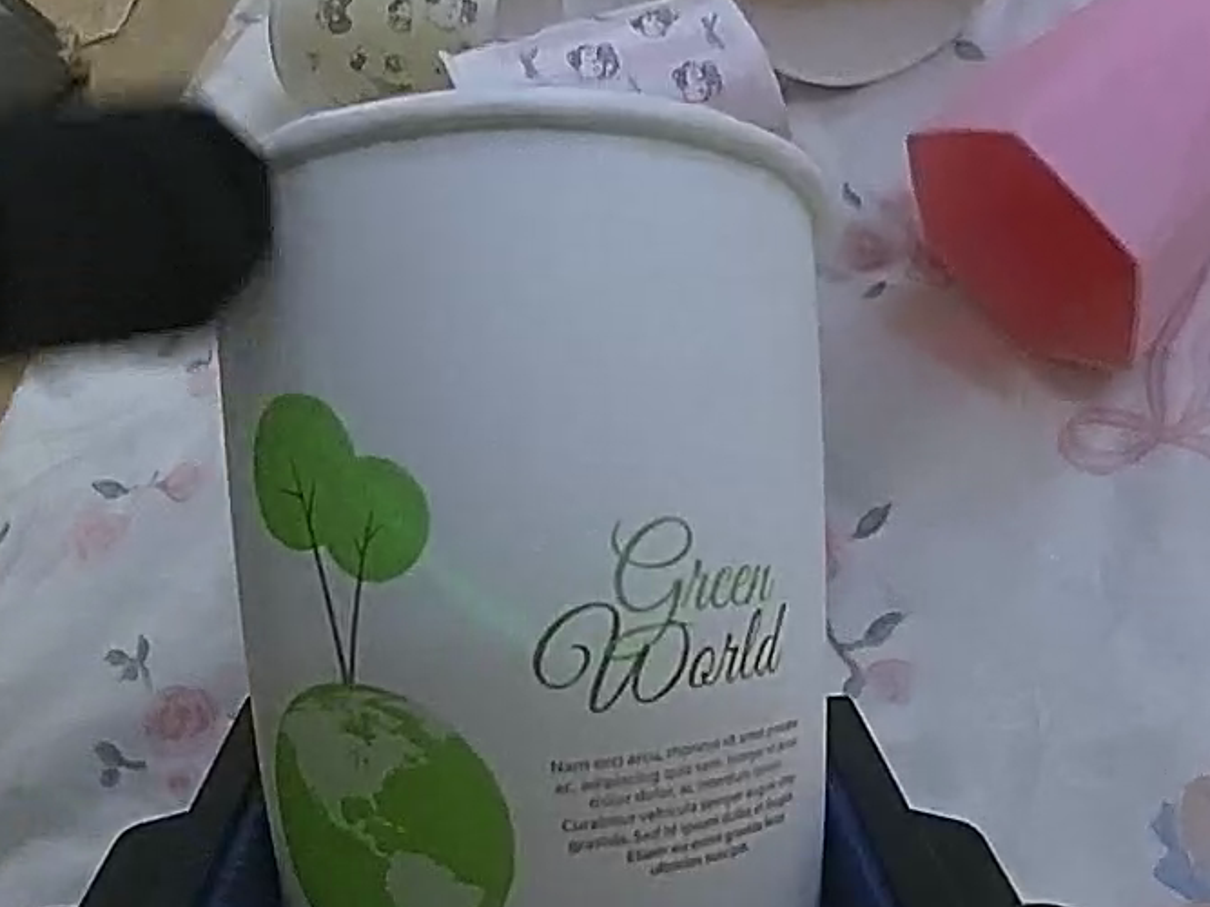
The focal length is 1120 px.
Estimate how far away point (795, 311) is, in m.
0.10
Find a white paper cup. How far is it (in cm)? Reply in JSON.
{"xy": [517, 367], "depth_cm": 8.2}
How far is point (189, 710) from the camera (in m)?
0.27
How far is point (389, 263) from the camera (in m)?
0.08
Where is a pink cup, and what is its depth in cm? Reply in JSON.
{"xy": [1092, 162], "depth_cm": 19.2}
